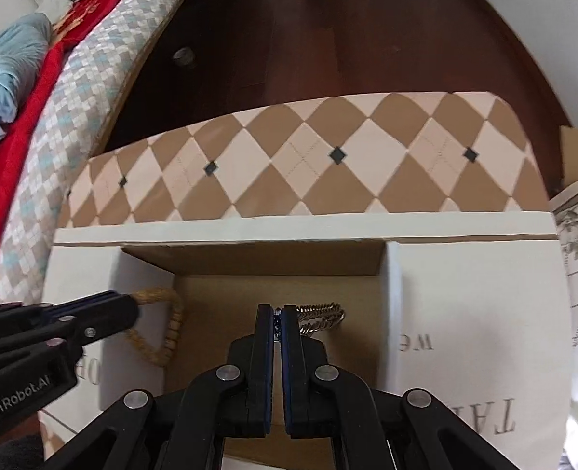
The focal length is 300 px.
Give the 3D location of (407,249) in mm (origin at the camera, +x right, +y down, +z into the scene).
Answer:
(88, 11, 209)

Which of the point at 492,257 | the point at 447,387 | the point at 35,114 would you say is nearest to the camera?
the point at 447,387

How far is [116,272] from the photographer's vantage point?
17.9cm

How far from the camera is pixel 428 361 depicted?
0.179 m

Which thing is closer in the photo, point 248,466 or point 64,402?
point 248,466

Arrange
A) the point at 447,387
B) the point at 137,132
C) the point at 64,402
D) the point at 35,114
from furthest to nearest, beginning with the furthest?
the point at 137,132
the point at 35,114
the point at 64,402
the point at 447,387

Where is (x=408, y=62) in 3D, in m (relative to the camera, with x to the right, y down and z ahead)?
(0.411, -0.582, 0.826)

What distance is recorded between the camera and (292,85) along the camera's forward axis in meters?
0.895

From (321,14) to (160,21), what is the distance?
0.743 m

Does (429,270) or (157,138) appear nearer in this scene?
(429,270)

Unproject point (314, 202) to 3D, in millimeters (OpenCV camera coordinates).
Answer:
(21, -26, 239)

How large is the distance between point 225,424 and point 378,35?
1.213m

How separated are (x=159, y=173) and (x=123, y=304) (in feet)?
0.622

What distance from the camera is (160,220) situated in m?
0.271

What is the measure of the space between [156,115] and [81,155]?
2.337 feet

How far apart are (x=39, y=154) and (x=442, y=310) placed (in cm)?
62.1

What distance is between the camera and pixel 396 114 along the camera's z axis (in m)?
0.248

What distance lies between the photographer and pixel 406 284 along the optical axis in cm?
20.1

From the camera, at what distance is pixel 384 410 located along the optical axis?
0.220ft

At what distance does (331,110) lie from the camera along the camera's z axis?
266 millimetres

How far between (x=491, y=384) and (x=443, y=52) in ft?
3.550

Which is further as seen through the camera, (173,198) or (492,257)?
(173,198)

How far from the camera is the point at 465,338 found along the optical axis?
0.177 m
